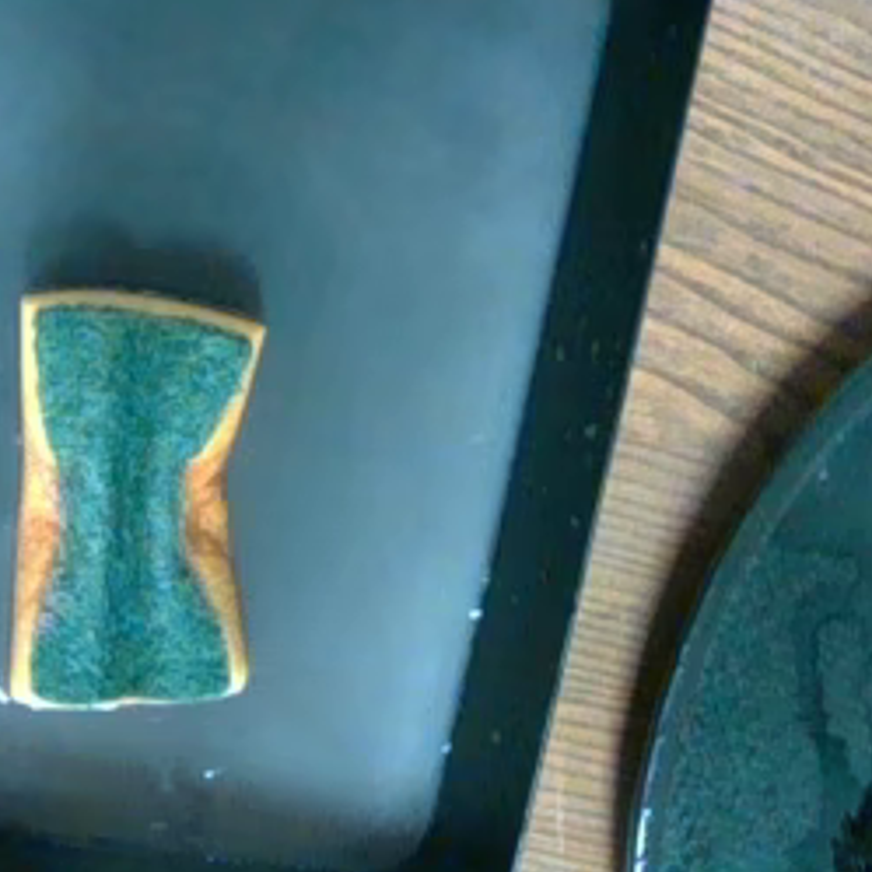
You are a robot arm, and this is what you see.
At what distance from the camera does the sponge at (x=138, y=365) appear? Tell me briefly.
The depth of the sponge at (x=138, y=365) is 24.9 cm.
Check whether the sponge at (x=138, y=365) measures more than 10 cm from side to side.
No
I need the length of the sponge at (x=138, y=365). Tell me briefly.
The overall length of the sponge at (x=138, y=365) works out to 9.0 cm.
